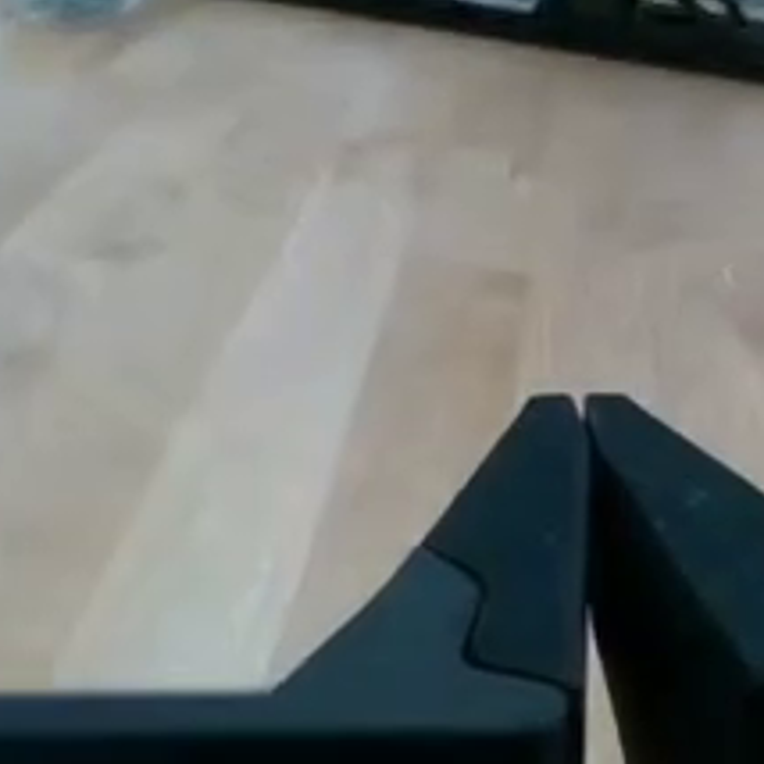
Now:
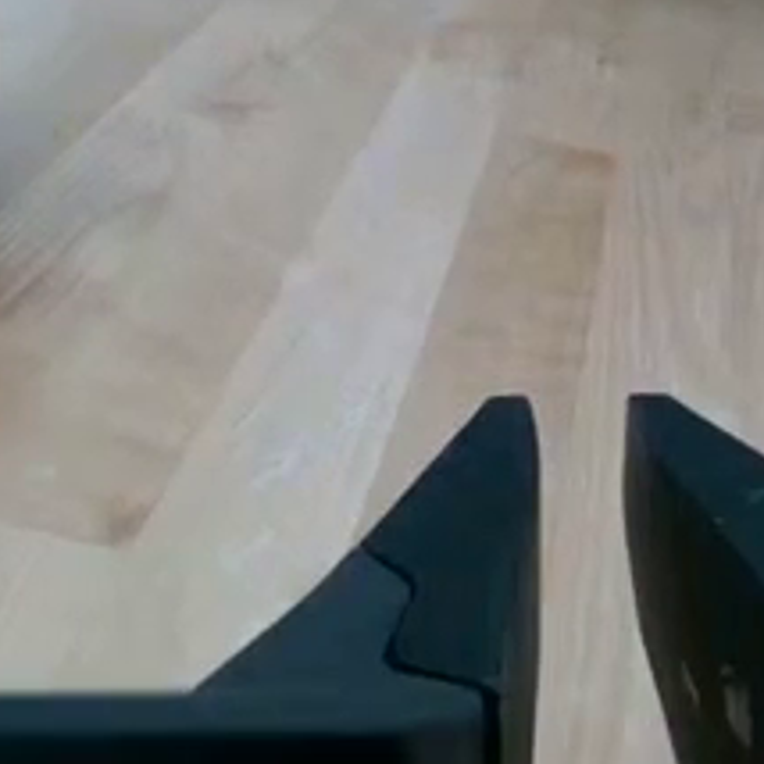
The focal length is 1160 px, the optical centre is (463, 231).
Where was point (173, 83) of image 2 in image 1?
[58, 222]
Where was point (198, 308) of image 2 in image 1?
[74, 484]
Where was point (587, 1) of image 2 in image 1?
[498, 107]
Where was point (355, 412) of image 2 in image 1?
[247, 597]
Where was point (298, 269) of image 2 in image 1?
[187, 429]
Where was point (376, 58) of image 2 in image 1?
[277, 182]
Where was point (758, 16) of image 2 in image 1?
[673, 113]
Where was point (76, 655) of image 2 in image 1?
out of view
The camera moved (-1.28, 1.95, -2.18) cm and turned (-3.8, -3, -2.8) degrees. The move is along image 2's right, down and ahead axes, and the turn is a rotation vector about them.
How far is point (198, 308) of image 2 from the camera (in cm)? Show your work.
Match in image 1: (74, 484)
Lens distortion: small
Without the rotation = (74, 484) rotated by (3.8, 3, 2.8) degrees = (135, 384)
Parallax in y = 384 − 308 = 76 px
Pixels from centre = 384 − 231 = 153 px
Depth = (focal length × move down − pixels from centre × move ahead) ÷ parallax = (1160 × 1.95 − 153 × (-2.18)) ÷ 76 = (2262 − (-333.54)) ÷ 76 = 2595.54 ÷ 76 = 34.2 cm
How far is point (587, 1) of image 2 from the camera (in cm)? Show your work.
Match in image 1: (498, 107)
Lens distortion: small
Without the rotation = (498, 107) rotated by (3.8, 3, 2.8) degrees = (568, 31)
Parallax in y = 31 − 1 = 30 px
Pixels from centre = 31 − 231 = -200 px
Depth = (focal length × move down − pixels from centre × move ahead) ÷ parallax = (1160 × 1.95 − (-200) × (-2.18)) ÷ 30 = (2262 − 436) ÷ 30 = 1826 ÷ 30 = 60.9 cm
